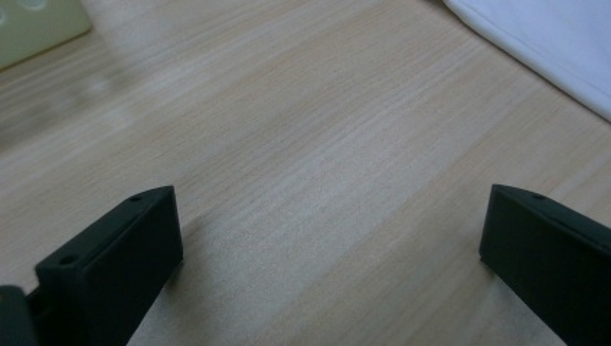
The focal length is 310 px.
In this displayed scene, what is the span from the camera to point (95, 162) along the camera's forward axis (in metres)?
0.116

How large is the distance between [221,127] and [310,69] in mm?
48

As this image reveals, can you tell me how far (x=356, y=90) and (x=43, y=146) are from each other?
12.6 cm

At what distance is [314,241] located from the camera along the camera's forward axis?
104mm

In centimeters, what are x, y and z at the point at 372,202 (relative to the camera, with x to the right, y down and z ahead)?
(2.4, 1.0, 11.1)

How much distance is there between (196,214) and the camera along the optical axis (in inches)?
4.24

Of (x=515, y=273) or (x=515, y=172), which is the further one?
(x=515, y=172)

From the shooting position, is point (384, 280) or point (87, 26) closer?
point (384, 280)

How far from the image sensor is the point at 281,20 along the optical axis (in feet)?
0.507

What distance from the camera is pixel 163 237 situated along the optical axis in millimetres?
77

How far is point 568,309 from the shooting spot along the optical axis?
0.213 ft

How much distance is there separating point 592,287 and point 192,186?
110mm

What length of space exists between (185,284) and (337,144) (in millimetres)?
72

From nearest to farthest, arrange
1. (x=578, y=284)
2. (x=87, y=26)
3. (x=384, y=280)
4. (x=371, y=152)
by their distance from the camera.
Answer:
(x=578, y=284) < (x=384, y=280) < (x=371, y=152) < (x=87, y=26)

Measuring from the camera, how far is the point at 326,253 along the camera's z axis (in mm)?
102

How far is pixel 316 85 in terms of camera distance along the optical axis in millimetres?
135

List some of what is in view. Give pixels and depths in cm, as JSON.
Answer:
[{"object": "table", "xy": [310, 165], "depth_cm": 11.7}]

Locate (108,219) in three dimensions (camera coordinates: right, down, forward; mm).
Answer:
(-43, 10, 67)
